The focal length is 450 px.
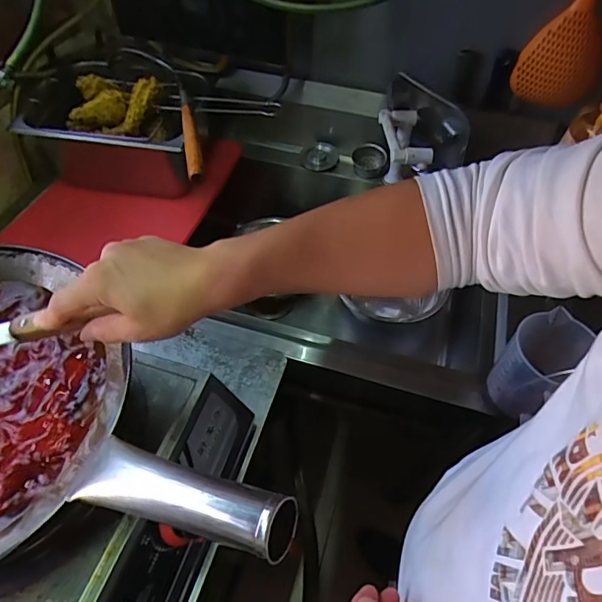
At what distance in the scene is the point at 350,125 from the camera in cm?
100.3

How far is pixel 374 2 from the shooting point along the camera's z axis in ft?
2.250

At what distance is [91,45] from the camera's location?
3.332 feet

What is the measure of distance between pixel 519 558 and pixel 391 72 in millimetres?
885

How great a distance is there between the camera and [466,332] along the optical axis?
95.8 cm

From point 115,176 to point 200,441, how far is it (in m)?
0.666

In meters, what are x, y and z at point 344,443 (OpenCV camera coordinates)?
(0.131, 0.433, 1.382)

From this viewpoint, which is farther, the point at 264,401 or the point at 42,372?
the point at 264,401

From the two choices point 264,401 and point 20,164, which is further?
point 20,164

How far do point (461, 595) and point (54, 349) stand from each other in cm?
42.3

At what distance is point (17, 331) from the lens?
0.380m

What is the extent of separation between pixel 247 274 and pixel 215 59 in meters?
0.761

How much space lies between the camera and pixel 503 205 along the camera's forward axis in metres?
0.300

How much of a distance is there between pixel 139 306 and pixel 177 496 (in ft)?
0.445

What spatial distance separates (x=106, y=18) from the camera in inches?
38.73

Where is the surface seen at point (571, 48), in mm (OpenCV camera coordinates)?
(477, -446, 801)

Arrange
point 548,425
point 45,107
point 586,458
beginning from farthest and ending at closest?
point 45,107
point 548,425
point 586,458

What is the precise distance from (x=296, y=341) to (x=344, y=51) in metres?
0.539

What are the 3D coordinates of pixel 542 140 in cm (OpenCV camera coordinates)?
(53.5, -35.6, 100.6)

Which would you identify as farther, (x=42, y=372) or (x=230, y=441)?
(x=230, y=441)

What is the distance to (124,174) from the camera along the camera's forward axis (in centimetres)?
95.2

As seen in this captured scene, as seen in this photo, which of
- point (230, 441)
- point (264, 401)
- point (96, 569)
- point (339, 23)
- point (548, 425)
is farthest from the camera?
point (339, 23)

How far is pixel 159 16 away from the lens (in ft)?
2.756
